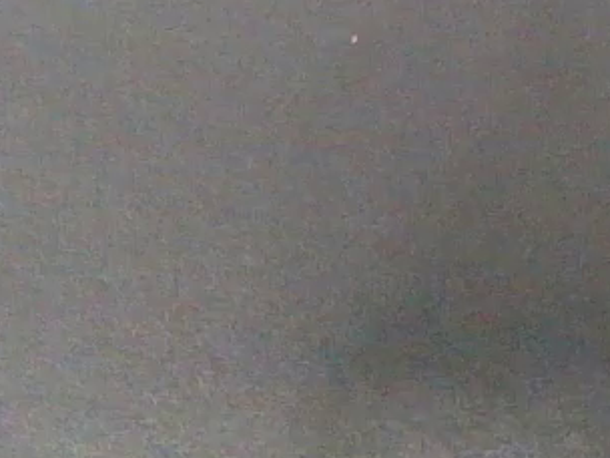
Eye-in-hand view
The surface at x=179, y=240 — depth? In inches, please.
6.0
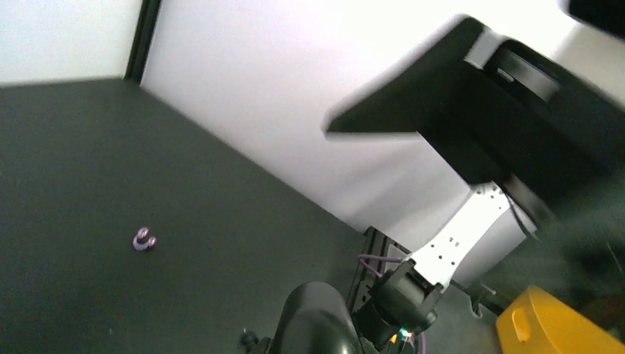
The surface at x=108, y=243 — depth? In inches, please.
16.6
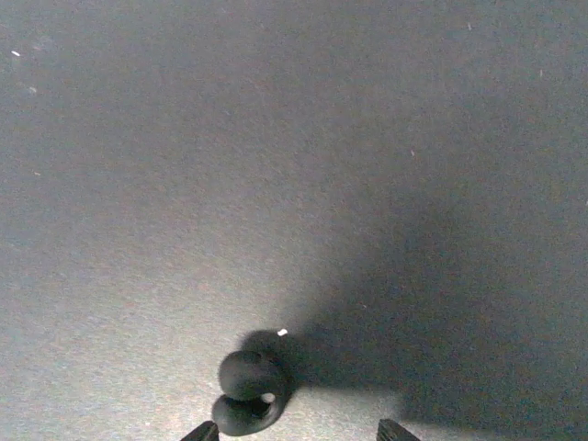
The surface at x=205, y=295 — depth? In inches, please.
5.3
